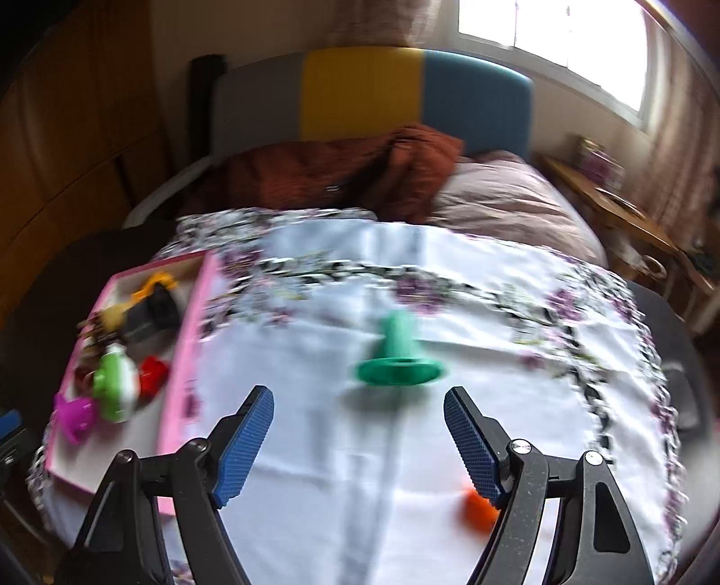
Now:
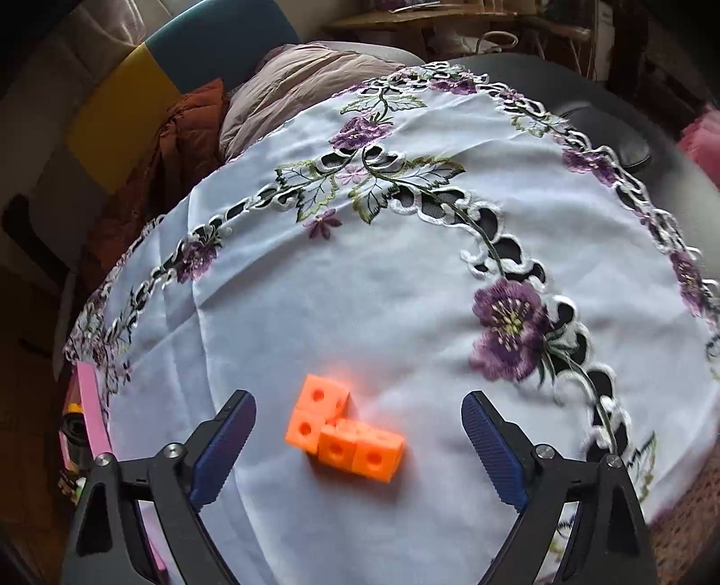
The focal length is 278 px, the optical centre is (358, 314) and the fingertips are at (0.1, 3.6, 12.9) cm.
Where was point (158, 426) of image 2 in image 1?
[301, 396]
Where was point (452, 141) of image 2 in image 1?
[609, 357]
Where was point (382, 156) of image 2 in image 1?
[572, 337]
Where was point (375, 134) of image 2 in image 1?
[571, 315]
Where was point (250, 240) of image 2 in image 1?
[474, 324]
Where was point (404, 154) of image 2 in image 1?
[584, 346]
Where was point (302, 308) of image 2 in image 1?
[500, 404]
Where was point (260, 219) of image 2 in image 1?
[485, 314]
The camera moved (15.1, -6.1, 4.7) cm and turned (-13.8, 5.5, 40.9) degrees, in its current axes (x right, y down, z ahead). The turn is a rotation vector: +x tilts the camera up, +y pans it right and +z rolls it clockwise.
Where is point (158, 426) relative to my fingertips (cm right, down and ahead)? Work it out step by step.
Same point in image 1: (301, 396)
Lens distortion: too large to triangulate
Depth by eye ~ 18.8 cm
Right of the camera ~ -18.1 cm
Down from the camera ~ 10.2 cm
From the fingertips = (right, down, depth) - fingertips = (-18.1, 10.2, 18.8) - (0.1, 3.6, 12.9) = (-18.2, 6.6, 5.9) cm
Between the fingers? no
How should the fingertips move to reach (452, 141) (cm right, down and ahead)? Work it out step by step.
Same point in image 1: (609, 357)
Lens distortion: too large to triangulate
Depth by eye ~ 20.1 cm
Right of the camera ~ 8.4 cm
Down from the camera ~ -15.4 cm
From the fingertips = (right, down, depth) - fingertips = (8.4, -15.4, 20.1) - (0.1, 3.6, 12.9) = (8.3, -19.0, 7.2) cm
Between the fingers? no
